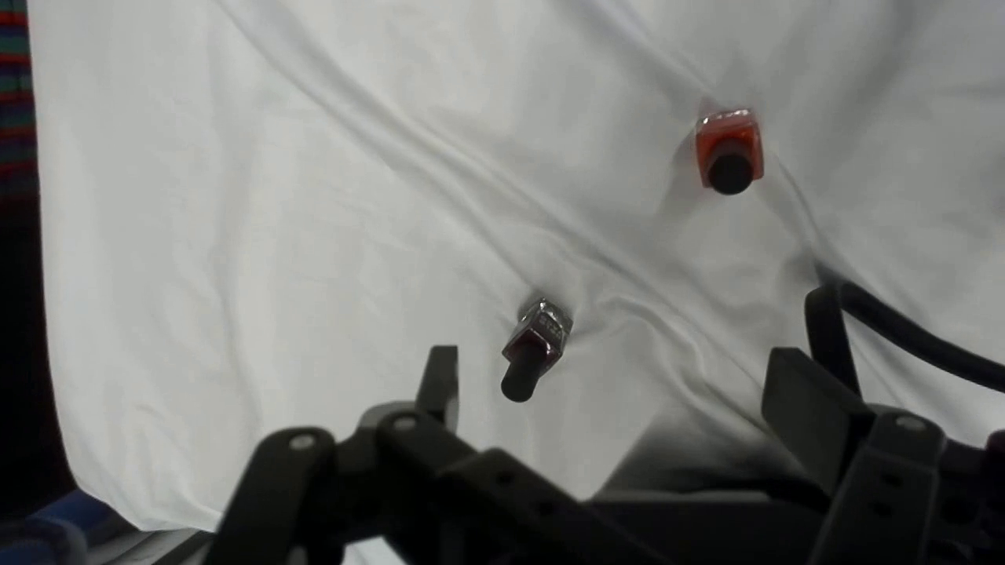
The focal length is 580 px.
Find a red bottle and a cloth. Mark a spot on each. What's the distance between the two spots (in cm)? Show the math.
Red bottle: pixel (727, 134), depth ≈ 26.3 cm
Cloth: pixel (343, 169), depth ≈ 36.1 cm
Difference across the image ≈ 20.3 cm
Depth difference = 36.1 − 26.3 = 9.8 cm
Distance = √(difference across the image² + depth difference²) = √(20.3² + 9.8²) = 22.5 cm
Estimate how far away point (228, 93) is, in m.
0.364
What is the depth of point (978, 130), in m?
0.271
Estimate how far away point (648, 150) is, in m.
0.312
